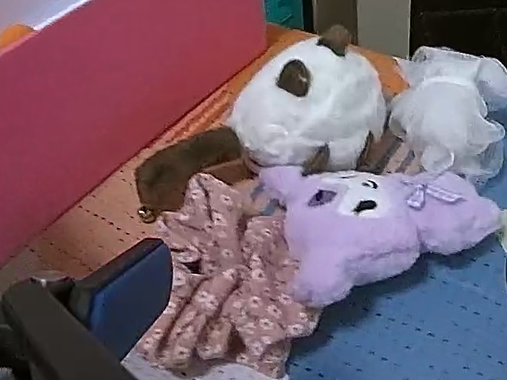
**Question:** Width of the white plush at (278, 126) please. In centimeters, please. Round it. Just the number.
**Answer:** 8

**Question:** So how far away from us is the teal bag at (284, 3) in this picture? In centimeters, please. Round it. Just the number.
**Answer:** 119

